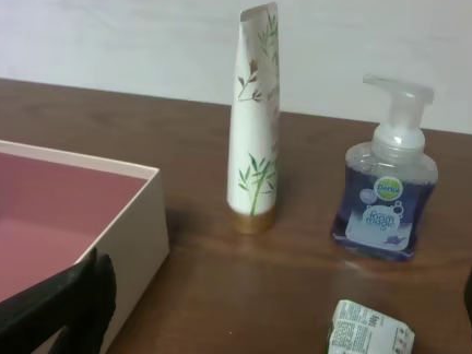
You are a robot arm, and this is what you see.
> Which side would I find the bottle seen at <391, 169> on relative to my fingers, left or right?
right
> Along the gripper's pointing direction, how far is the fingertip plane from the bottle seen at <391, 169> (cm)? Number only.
18.8
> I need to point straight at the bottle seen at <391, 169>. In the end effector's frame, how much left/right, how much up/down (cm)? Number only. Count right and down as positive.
[8.2, 6.0]
